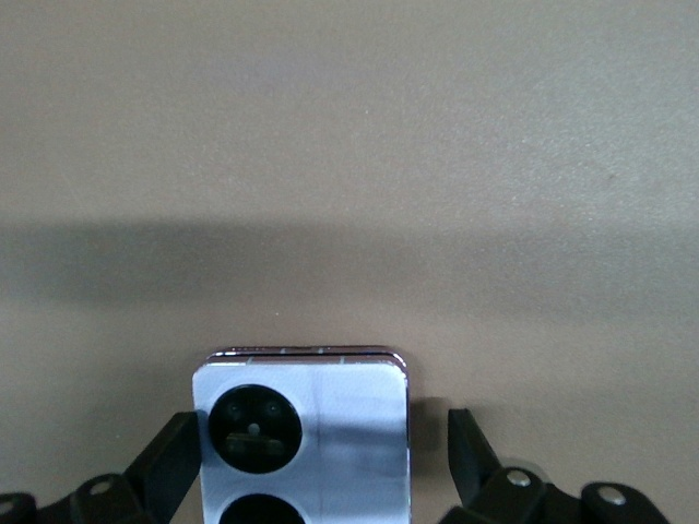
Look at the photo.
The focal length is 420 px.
Compute the distance between the fingertips and the pale lavender phone. Answer 'NOT_FOUND' if you can't see it.
Approx. 27 millimeters.
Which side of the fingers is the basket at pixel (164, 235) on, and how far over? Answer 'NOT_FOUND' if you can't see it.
NOT_FOUND
How far off is the tape from the hand's fingertips? Answer 'NOT_FOUND' if you can't see it.
NOT_FOUND
